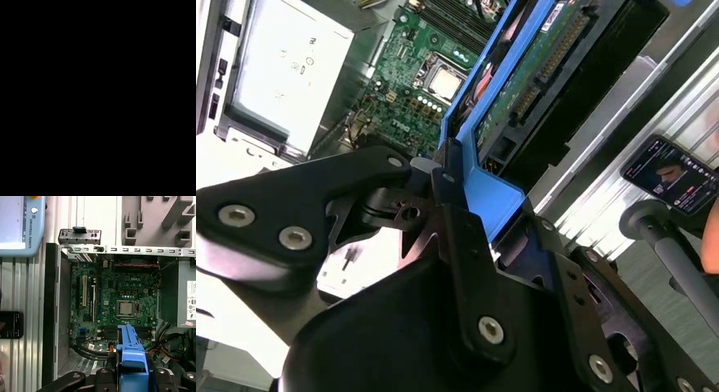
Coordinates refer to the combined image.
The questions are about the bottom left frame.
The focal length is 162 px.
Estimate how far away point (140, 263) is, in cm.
31.8
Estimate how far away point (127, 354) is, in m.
0.128
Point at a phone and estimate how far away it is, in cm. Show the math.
Pixel: (6, 324)
Edge pixels: (6, 311), (6, 338)
Span in the image = 338 - 311 = 27 px
Actual span ≈ 8.0 cm
Distance = focal length * actual span / span in the image = 162 * 8.0 / 27 = 48.0 cm
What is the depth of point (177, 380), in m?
0.106
